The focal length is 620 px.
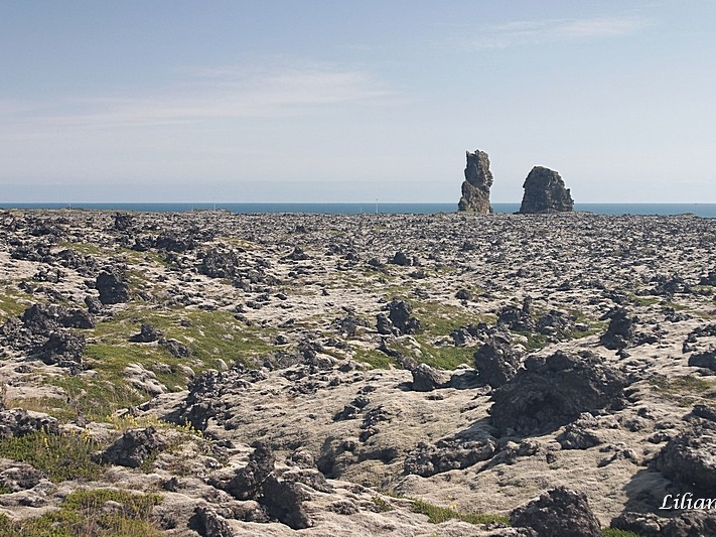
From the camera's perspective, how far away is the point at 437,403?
43.4 meters

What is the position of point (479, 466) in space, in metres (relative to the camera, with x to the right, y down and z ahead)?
(6.71, 10.94, 33.93)

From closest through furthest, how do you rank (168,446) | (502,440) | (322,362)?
1. (168,446)
2. (502,440)
3. (322,362)

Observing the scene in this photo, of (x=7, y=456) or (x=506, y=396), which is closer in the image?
(x=7, y=456)

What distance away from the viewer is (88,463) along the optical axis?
2654 cm

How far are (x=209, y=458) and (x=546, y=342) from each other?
158ft

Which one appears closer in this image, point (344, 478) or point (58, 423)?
point (58, 423)

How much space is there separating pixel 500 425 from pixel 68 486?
24055 millimetres

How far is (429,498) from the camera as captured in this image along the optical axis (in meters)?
31.1

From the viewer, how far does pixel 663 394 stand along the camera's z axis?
38110mm

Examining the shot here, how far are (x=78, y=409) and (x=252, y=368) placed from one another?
18138 mm

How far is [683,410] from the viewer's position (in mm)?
35549

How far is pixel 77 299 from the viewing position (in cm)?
7173

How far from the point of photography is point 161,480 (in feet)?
85.3

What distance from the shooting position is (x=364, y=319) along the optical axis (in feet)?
241

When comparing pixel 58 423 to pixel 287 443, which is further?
pixel 287 443

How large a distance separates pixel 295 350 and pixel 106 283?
28.2 meters

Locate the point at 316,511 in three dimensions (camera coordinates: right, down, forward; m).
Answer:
(-1.69, 9.95, 25.31)

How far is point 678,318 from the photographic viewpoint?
6570 cm

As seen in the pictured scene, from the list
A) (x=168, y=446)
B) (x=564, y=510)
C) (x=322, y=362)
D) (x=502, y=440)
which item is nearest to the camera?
(x=564, y=510)

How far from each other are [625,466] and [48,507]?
83.7ft

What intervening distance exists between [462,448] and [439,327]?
3934cm

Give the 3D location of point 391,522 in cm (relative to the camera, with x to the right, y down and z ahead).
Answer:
(136, 1039, 2523)
